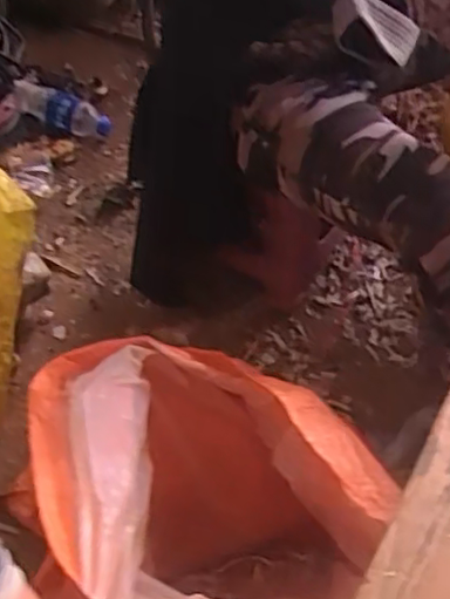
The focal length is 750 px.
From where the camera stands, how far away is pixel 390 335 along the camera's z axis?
45.77 inches

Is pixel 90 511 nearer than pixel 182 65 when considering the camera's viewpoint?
Yes

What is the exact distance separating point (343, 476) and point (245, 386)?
157 millimetres

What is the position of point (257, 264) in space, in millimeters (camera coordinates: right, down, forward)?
(52, -56, 1201)

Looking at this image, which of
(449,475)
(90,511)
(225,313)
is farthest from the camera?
(225,313)

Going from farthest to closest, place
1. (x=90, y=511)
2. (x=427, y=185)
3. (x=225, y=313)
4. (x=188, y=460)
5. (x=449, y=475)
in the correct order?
(x=225, y=313) > (x=188, y=460) > (x=427, y=185) > (x=90, y=511) > (x=449, y=475)

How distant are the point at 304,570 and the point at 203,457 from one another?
190 millimetres

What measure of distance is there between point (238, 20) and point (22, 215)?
1.435 ft

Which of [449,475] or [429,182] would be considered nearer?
[449,475]

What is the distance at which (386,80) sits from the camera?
3.154 feet

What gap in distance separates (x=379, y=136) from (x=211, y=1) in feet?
1.72

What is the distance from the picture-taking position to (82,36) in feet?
5.59

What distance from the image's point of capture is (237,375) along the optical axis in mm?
724

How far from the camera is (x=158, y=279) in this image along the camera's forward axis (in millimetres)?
1291

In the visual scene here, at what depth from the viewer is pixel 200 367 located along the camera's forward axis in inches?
29.26

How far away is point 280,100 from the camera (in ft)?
2.87

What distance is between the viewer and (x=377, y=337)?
3.808ft

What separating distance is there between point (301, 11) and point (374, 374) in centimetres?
51.0

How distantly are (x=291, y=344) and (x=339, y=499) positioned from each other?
0.50 meters

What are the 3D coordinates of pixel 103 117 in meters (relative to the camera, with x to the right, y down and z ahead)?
(-0.234, -0.352, 1.485)

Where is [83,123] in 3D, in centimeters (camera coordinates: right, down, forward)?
(-26.8, -33.5, 146.4)

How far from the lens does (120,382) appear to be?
0.72m

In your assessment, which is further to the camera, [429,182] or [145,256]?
[145,256]
